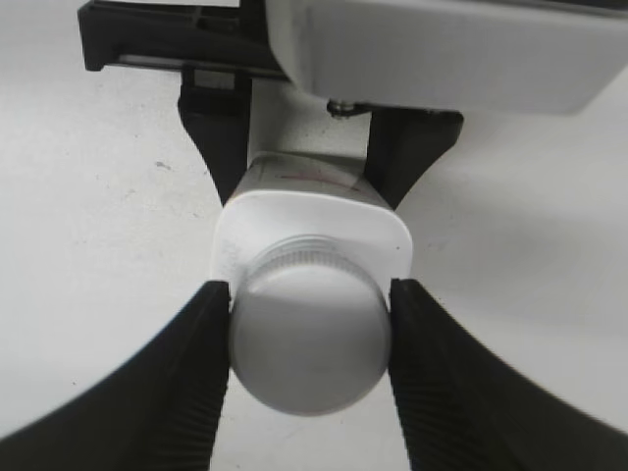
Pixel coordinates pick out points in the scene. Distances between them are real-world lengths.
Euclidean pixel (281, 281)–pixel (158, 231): 5.7 inches
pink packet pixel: No pink packet in view
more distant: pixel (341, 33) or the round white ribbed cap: The round white ribbed cap
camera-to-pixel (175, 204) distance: 9.2 inches
